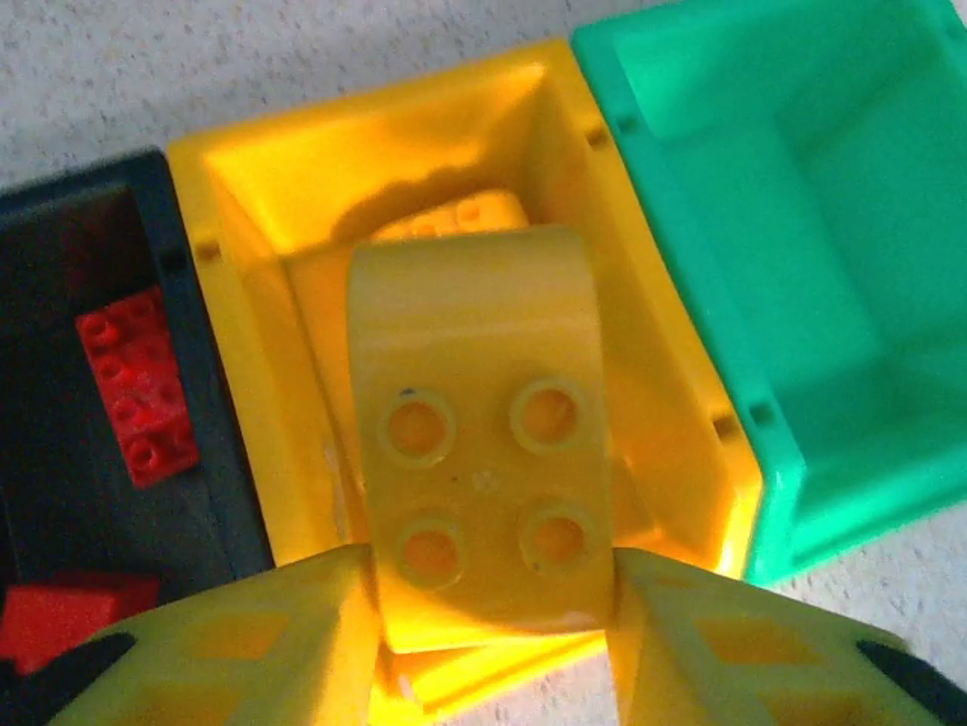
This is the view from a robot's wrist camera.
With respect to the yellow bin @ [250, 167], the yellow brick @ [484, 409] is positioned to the right in the frame.
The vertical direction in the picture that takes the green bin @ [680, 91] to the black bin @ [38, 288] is down.
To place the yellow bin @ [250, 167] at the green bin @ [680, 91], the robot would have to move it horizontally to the right in the image.
